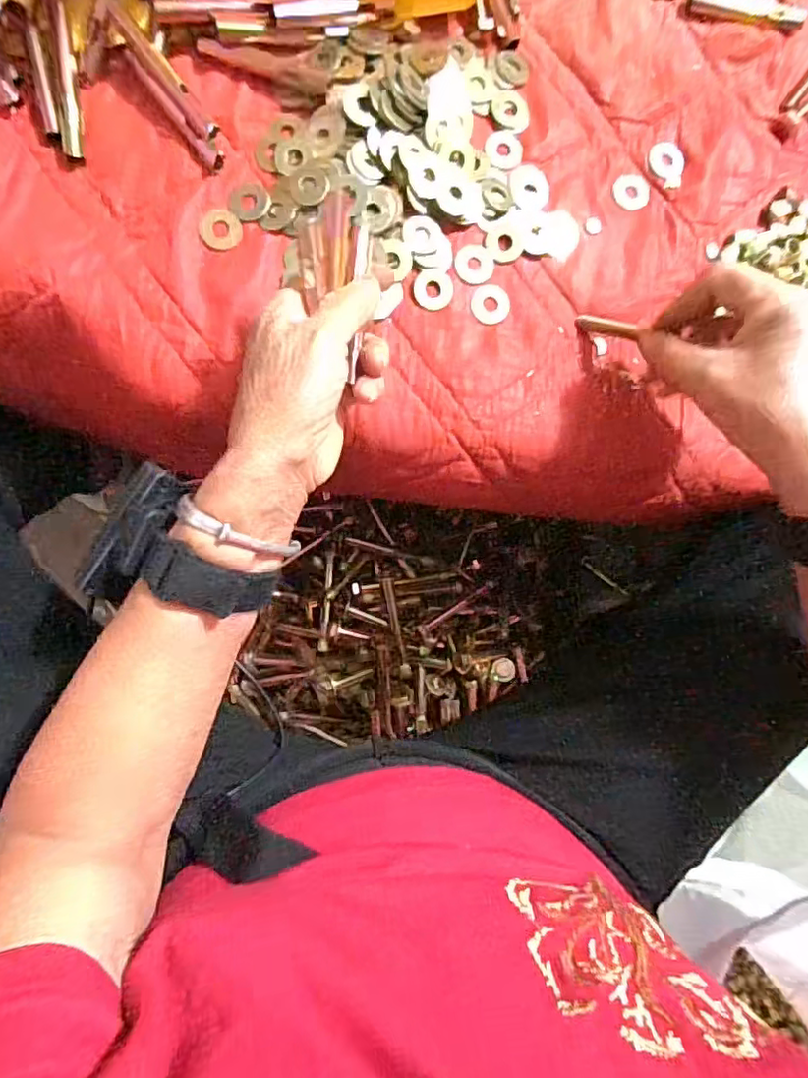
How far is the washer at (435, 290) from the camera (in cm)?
36.8
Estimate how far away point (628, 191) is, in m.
0.393
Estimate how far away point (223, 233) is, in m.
0.348
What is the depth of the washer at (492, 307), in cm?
37.5
